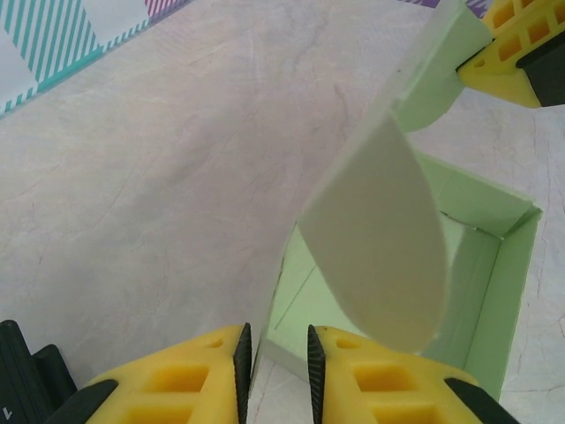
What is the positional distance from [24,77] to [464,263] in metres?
0.433

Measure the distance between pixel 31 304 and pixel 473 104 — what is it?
0.399 meters

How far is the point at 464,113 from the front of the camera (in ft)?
1.077

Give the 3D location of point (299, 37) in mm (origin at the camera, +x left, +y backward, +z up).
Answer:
(-27, -412, 209)

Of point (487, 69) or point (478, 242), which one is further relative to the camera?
point (478, 242)

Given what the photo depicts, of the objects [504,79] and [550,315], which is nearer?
[504,79]

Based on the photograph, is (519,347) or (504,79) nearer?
(504,79)

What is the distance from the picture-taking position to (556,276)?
22.5 cm

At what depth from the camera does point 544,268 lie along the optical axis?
22.9 cm

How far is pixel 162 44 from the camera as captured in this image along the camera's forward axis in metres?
0.395

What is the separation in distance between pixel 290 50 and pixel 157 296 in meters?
0.309

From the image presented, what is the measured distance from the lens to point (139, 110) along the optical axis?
12.66 inches

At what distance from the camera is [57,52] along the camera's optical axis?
0.365 metres

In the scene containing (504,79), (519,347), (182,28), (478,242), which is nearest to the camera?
(504,79)

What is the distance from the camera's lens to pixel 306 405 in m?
0.177

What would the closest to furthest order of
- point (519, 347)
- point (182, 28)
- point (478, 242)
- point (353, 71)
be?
point (519, 347) < point (478, 242) < point (353, 71) < point (182, 28)

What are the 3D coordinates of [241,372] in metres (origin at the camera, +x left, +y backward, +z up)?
(0.008, -0.075, -0.035)

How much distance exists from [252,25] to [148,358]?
44.3 centimetres

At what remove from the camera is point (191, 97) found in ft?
1.098

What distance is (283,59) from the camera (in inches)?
14.96

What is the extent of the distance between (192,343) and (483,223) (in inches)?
9.17

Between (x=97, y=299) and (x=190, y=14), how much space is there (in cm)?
38.7

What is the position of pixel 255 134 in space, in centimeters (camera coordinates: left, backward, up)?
(1.9, -30.4, 6.9)
